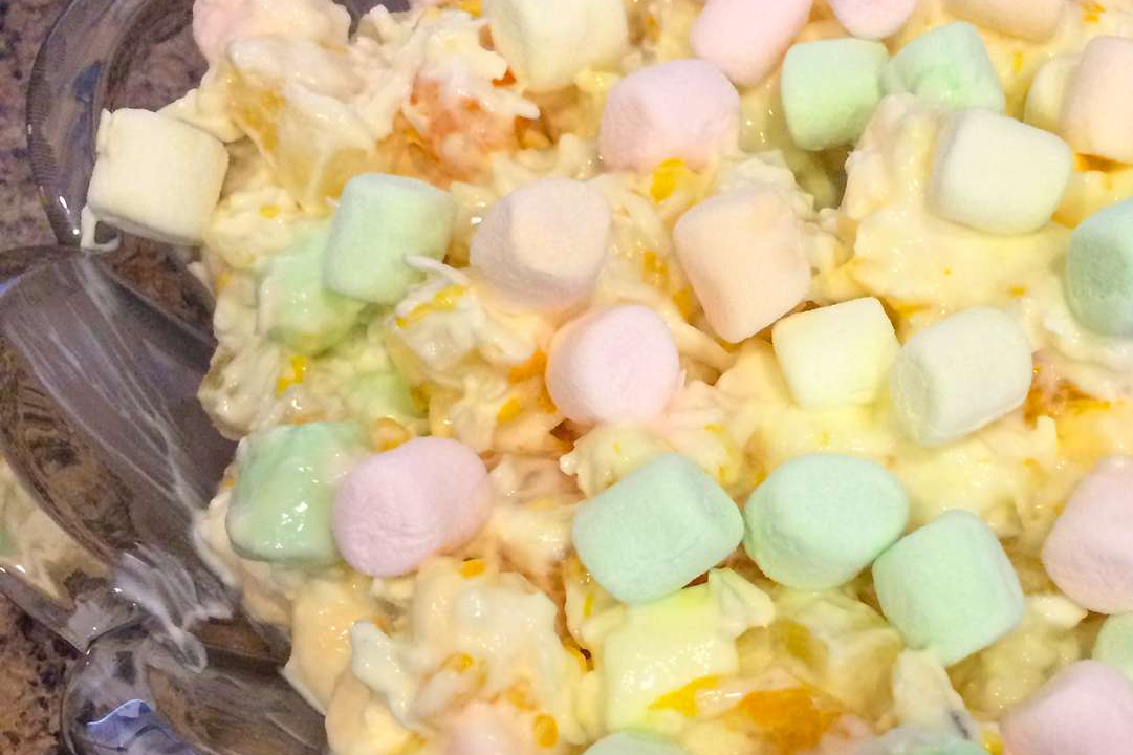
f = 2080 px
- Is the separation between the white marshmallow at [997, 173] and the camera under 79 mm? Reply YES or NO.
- NO.
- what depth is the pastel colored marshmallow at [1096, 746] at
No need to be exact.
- 160 mm.
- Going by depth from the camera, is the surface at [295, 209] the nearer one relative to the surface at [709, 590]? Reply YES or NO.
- NO.
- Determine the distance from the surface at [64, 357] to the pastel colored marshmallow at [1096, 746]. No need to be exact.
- 101 mm.
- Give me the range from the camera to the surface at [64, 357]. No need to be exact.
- 192 mm.
